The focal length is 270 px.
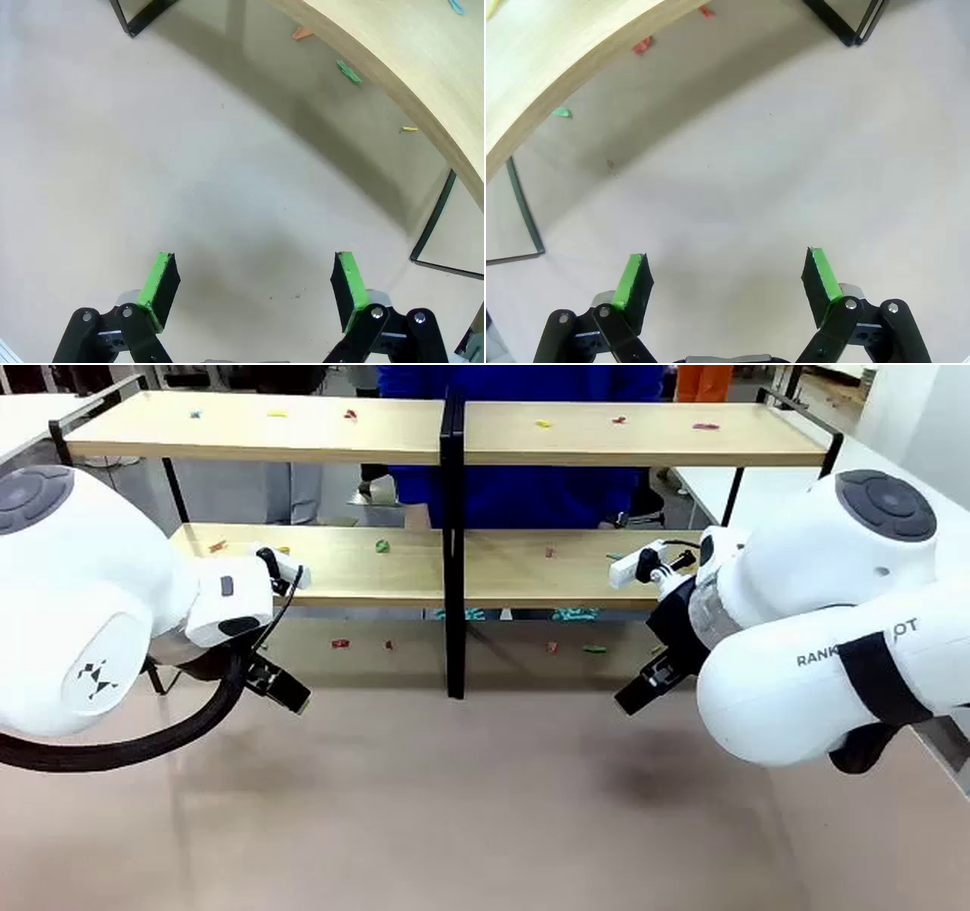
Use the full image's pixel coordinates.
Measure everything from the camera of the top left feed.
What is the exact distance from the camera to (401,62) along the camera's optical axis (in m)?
0.094

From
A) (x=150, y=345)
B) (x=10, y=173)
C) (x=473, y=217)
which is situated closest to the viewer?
(x=150, y=345)

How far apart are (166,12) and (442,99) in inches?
11.10

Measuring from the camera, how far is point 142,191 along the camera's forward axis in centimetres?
23.7

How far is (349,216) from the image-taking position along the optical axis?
0.254 metres

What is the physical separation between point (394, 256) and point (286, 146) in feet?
0.542

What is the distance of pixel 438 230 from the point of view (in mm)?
265

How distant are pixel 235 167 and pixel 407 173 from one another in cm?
19.2

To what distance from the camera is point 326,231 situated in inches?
9.88

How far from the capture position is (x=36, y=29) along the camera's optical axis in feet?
0.768

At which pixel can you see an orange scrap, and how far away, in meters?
(302, 34), 0.264 meters

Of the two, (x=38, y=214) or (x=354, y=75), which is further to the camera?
(x=354, y=75)

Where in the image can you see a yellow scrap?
(408,129)

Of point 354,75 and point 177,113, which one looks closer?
point 177,113

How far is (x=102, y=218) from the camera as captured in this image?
23.1 cm

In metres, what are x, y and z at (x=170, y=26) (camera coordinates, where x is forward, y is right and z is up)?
(0.251, -0.078, 0.172)

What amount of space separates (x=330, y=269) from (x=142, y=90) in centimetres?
25.4

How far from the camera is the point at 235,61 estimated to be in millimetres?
255

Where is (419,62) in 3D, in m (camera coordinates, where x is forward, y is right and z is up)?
(0.095, 0.080, 0.056)
